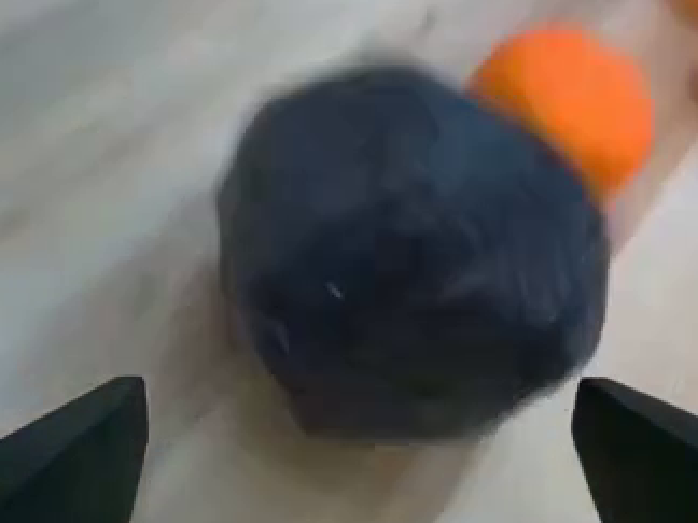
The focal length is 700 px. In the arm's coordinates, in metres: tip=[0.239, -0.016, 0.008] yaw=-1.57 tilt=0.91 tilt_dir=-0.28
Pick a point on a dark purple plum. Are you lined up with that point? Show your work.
Dark purple plum: pixel (412, 246)
Going straight down, the gripper lands at: (375, 408)
Error right in the image ≈ -0.006 m, after correcting for the viewing angle (in raw pixels, the point is right of the landing spot)
Error up in the image ≈ 0.011 m
Image right, in the arm's axes = (cos(yaw), sin(yaw)) = (cos(-1.57), sin(-1.57)) = (0.001, -1.000)
Image up, in the arm's axes = (-sin(yaw), cos(yaw)) = (1.000, 0.001)
Move = error right × image right + error up × image up = -0.006 × (0.001, -1.000) + 0.011 × (1.000, 0.001) = (0.011, 0.006) m
New position = tip + move = (0.239, -0.016) + (0.011, 0.006) = (0.250, -0.010) m
Distance to move = √(0.011² + 0.006²) = 0.013 m
Lined up (within 0.02 m)? 0.013 < 0.02, so yes
